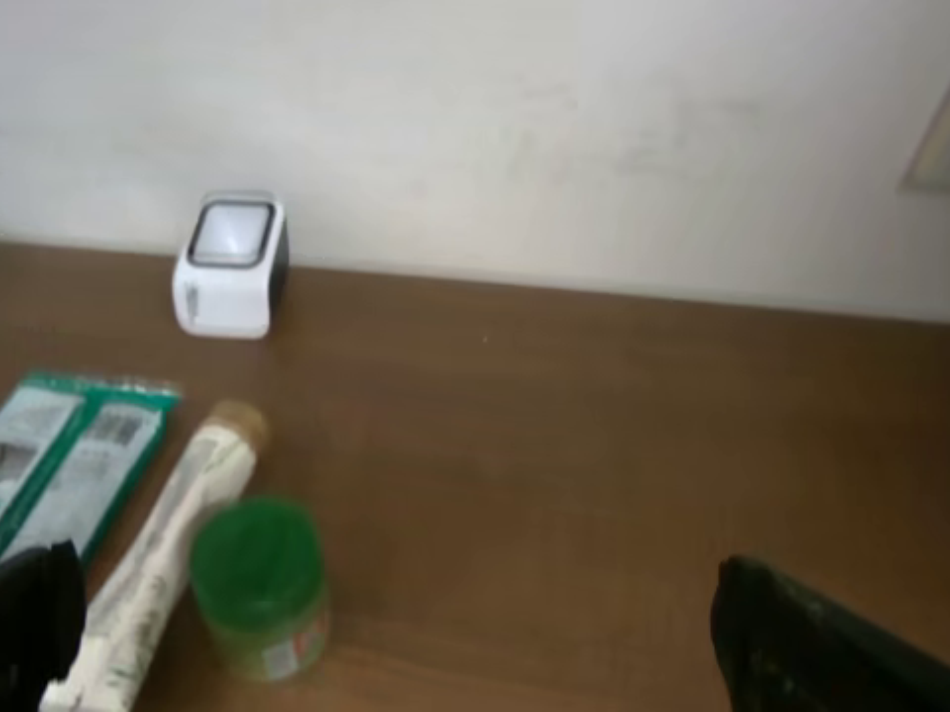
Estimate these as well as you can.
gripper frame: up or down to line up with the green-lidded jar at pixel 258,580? down
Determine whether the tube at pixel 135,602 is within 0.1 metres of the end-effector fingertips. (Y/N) N
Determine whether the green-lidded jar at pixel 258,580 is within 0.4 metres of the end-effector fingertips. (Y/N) Y
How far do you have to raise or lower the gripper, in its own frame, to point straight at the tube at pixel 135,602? down: 0.195 metres
